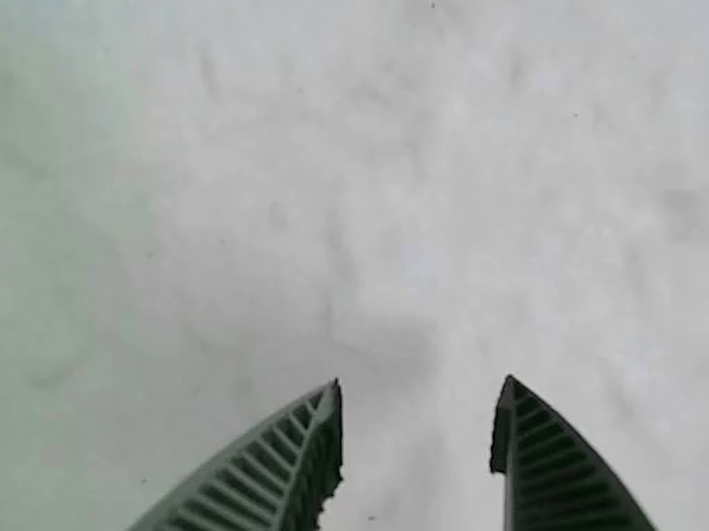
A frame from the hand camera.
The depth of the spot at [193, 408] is 14.2 centimeters.
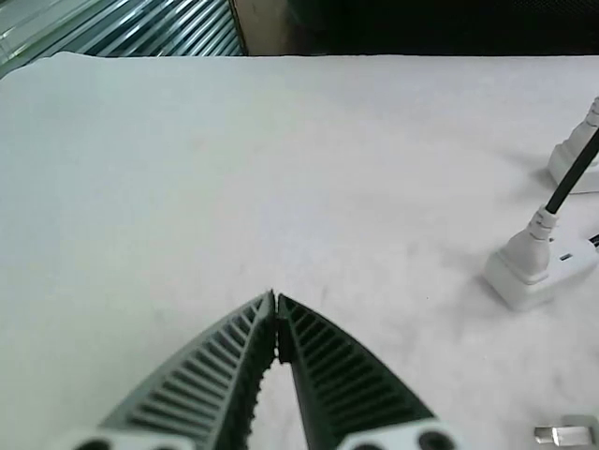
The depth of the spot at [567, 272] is 18.9 centimeters.
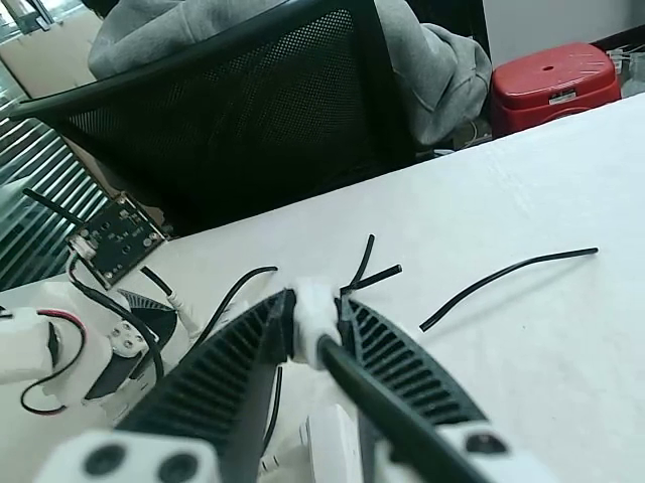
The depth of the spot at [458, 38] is 59.4 centimeters.
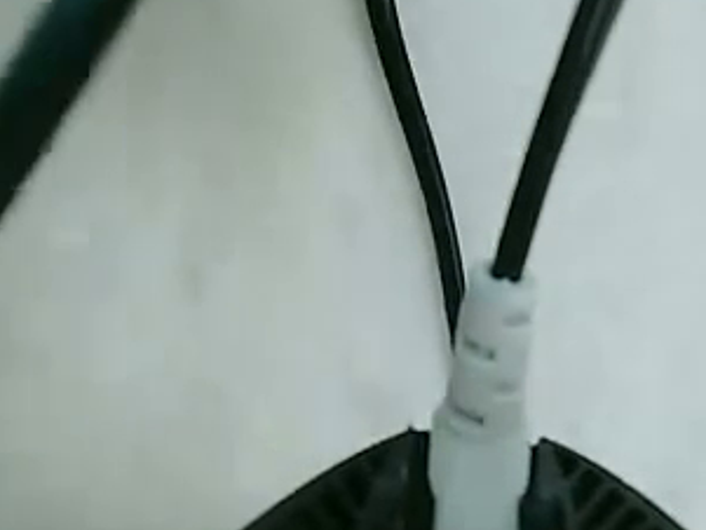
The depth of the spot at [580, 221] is 22.1 centimeters.
